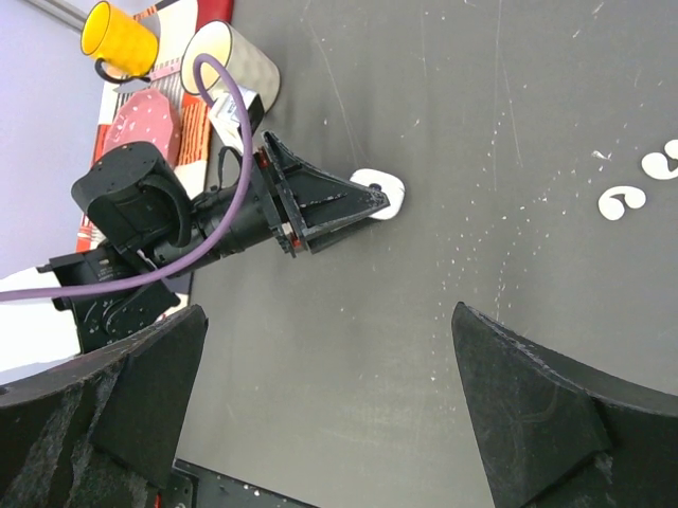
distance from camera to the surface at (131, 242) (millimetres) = 318
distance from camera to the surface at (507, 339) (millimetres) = 109
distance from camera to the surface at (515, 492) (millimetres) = 99
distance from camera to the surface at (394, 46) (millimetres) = 431
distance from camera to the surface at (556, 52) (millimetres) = 338
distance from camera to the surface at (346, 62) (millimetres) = 463
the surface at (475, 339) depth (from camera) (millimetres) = 126
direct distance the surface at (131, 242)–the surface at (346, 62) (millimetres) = 303
